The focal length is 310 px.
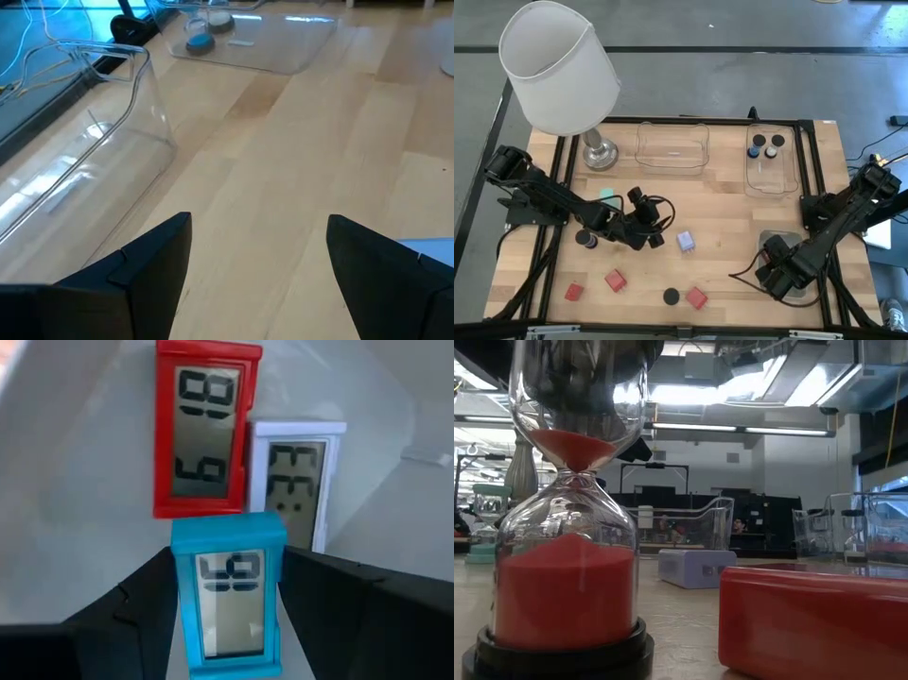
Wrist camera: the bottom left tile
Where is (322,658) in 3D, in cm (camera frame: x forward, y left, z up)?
(7.7, -2.3, -3.7)

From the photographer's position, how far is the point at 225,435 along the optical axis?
0.111 m

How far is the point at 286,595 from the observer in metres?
0.097

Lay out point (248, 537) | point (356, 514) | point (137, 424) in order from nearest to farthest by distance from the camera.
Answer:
point (248, 537) → point (137, 424) → point (356, 514)

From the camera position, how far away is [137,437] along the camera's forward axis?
0.119 metres

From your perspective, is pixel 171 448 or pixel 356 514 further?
pixel 356 514

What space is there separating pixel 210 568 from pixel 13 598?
0.098 metres

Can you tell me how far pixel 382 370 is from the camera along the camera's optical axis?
5.19 inches

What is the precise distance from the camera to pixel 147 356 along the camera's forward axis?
0.111 m

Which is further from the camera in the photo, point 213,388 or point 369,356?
point 369,356

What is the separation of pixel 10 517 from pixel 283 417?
12.0cm

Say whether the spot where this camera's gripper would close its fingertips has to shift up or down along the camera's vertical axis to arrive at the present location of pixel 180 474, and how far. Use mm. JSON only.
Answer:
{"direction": "up", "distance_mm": 31}

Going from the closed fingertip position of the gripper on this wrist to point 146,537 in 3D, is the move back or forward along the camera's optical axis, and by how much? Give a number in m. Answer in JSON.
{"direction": "forward", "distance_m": 0.024}

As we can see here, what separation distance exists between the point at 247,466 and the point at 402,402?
0.255 ft

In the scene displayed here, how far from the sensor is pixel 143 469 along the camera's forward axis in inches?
4.87

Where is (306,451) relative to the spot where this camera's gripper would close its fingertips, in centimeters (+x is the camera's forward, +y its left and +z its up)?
(0.7, -2.7, 4.0)

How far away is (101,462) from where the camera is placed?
120 mm

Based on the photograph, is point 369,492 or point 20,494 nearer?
point 20,494

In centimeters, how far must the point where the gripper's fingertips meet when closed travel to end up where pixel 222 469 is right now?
3.4

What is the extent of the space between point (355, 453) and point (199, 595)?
0.307ft

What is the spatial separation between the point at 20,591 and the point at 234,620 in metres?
0.098

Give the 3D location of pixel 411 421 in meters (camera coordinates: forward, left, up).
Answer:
(0.141, -0.080, 0.039)

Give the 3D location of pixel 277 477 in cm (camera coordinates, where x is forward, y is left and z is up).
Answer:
(11.8, -1.9, 1.2)

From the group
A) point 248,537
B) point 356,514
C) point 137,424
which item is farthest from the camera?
point 356,514

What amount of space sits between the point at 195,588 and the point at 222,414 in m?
0.060

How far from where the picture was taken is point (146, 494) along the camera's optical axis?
0.127m

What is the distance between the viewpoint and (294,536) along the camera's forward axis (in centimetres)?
12.7
